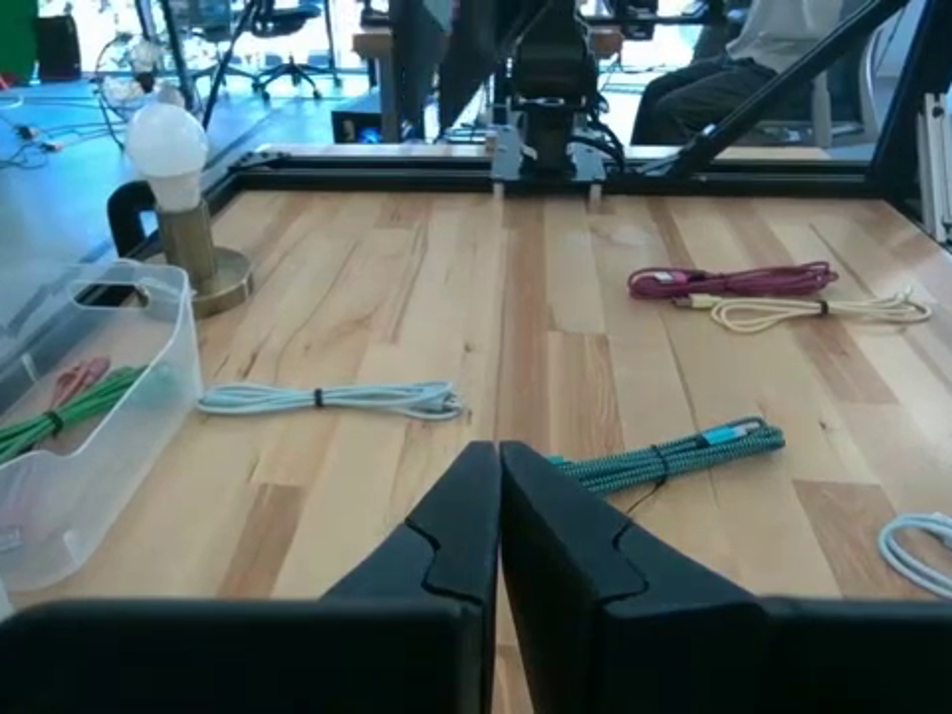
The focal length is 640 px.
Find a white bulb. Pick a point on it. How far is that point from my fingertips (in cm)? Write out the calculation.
Where the fingertips would meet: pixel (500, 475), depth: about 11.0 cm
White bulb: pixel (165, 129), depth: about 46.5 cm
Forward = object depth - fingertip depth = 46.5 - 11.0 = 35.5 cm
Right of the fingertips: about -21.0 cm
Down from the fingertips: about -18.9 cm
Distance = sqrt(forward^2 + right^2 + down^2) = sqrt(35.5^2 + (-21.0)^2 + (-18.9)^2) = 45.4 cm
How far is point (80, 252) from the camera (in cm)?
274.2
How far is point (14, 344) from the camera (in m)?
0.43
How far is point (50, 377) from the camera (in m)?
0.45
